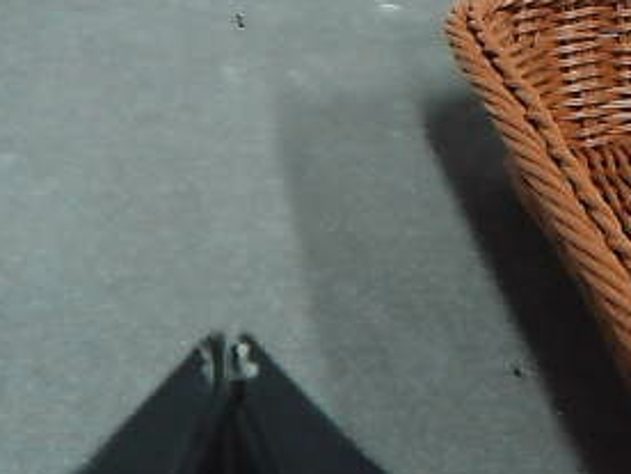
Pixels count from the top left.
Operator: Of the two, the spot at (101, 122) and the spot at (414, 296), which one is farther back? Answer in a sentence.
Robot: My answer is the spot at (101, 122).
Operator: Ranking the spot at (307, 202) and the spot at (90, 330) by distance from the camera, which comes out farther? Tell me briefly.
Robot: Probably the spot at (307, 202).
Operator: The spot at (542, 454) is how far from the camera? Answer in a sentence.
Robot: I'd say 28.7 centimeters.
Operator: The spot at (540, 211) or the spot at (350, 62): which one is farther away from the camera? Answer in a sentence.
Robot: The spot at (350, 62) is deeper.
